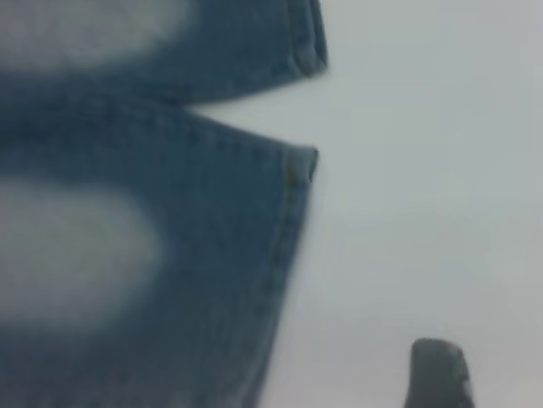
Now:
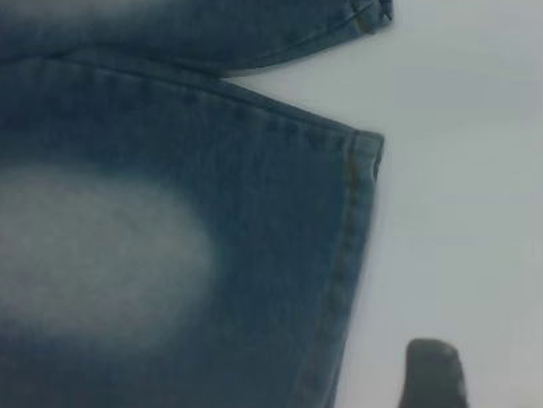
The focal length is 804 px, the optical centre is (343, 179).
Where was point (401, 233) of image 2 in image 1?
[334, 228]
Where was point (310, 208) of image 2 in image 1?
[252, 207]
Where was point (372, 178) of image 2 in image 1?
[308, 180]
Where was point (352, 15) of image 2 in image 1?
[294, 63]
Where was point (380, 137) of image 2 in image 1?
[314, 149]
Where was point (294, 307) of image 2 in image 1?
[235, 288]
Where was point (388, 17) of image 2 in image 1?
[324, 64]
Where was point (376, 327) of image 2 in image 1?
[310, 305]
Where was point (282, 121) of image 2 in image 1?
[230, 140]
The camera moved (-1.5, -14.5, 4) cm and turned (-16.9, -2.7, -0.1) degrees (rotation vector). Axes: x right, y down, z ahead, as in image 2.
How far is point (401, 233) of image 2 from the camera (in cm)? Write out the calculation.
In image 1: (334, 228)
Lens distortion: small
Corrected for the turn = (334, 228) rotated by (16.9, 2.7, 0.1) degrees = (373, -13)
Disparity in y = -13 - 233 = -246 px
Pixels from centre = -13 - 179 = -192 px
Depth = (focal length × move down - pixels from centre × move ahead) / disparity = (804 × (-14.5) - (-192) × 4) / (-246) = (-11658 - (-768)) / (-246) = -10890 / (-246) = 44.3 cm
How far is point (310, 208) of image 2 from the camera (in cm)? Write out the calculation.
In image 1: (252, 207)
Lens distortion: small
Corrected for the turn = (252, 207) rotated by (16.9, 2.7, 0.1) degrees = (288, -35)
Disparity in y = -35 - 208 = -243 px
Pixels from centre = -35 - 179 = -214 px
Depth = (focal length × move down - pixels from centre × move ahead) / disparity = (804 × (-14.5) - (-214) × 4) / (-243) = (-11658 - (-856)) / (-243) = -10802 / (-243) = 44.5 cm
